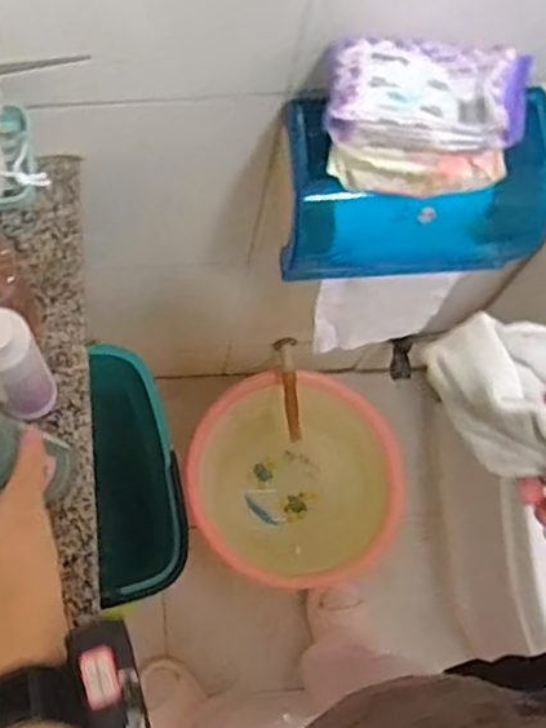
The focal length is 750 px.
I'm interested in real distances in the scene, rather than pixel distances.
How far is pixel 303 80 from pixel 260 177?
0.520 ft

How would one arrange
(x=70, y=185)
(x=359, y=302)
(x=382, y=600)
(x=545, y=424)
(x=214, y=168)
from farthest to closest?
1. (x=382, y=600)
2. (x=214, y=168)
3. (x=359, y=302)
4. (x=70, y=185)
5. (x=545, y=424)

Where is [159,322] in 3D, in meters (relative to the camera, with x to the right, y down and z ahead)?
(-0.193, -0.066, 1.255)

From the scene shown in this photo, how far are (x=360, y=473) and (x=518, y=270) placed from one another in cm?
49.7

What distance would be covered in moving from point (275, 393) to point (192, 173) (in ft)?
1.43

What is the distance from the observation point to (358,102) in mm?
611

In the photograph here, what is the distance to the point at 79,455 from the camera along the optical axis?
2.118 ft

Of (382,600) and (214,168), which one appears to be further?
(382,600)

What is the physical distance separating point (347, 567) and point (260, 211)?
701 millimetres

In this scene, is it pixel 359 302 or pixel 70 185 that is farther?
pixel 359 302

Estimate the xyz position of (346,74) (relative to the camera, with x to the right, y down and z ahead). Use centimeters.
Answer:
(5.1, -21.7, 62.0)

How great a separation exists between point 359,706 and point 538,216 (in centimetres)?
47.2

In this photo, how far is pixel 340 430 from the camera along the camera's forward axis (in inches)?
56.40

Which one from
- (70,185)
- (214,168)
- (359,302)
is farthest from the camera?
(214,168)

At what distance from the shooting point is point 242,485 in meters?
1.40

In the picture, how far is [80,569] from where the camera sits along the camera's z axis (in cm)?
61.3

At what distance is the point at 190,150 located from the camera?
1.11 m

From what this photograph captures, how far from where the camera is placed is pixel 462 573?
4.726ft

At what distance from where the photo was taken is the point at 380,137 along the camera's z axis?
62.5 centimetres

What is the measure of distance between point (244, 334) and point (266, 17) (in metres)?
0.71

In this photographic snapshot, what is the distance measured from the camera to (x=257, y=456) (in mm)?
1410

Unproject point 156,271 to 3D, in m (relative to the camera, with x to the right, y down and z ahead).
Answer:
(-0.190, -0.142, 1.212)
